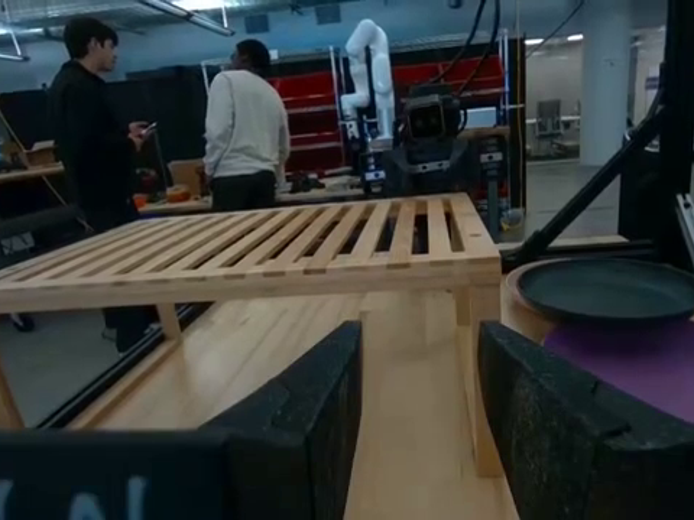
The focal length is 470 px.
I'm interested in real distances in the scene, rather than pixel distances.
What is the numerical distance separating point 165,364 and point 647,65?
16.972 feet

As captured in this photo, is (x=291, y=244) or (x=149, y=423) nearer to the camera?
(x=291, y=244)

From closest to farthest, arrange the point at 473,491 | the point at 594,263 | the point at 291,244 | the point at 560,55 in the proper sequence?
the point at 473,491, the point at 291,244, the point at 594,263, the point at 560,55

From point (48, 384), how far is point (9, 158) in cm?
244.1

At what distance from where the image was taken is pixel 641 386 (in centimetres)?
39.5

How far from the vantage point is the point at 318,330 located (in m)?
0.629

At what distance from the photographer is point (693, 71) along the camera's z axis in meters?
0.668

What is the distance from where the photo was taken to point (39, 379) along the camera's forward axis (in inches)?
107.69

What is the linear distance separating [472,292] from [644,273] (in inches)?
18.27

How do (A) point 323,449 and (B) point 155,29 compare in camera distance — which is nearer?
(A) point 323,449

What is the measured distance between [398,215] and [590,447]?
383 millimetres

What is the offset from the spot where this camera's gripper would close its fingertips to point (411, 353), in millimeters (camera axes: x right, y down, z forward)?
(55, 87, 425)

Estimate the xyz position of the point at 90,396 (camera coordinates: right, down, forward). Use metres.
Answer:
(-0.267, 0.143, 0.509)

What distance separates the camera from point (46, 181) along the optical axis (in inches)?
148.96

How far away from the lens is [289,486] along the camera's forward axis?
0.050m

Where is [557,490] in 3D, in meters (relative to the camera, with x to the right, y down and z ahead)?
(0.032, 0.035, 0.067)

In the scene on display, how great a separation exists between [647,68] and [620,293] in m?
4.802

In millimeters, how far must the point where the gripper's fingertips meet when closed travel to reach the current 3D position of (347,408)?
33

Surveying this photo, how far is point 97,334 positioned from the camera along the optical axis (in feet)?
10.826

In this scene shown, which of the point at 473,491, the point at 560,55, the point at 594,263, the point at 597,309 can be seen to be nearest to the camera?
the point at 473,491

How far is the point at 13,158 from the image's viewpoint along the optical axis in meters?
4.104

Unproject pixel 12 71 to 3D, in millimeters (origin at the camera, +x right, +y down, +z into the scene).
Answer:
(-3319, -1879, 4934)

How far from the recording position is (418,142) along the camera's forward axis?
55.9 cm

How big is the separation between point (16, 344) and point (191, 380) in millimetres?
3416

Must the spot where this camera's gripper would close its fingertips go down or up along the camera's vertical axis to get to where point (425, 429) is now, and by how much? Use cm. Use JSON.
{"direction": "down", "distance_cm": 12.7}

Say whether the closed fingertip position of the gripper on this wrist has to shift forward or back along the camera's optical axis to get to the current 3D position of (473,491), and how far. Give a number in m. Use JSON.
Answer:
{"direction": "forward", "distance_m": 0.216}
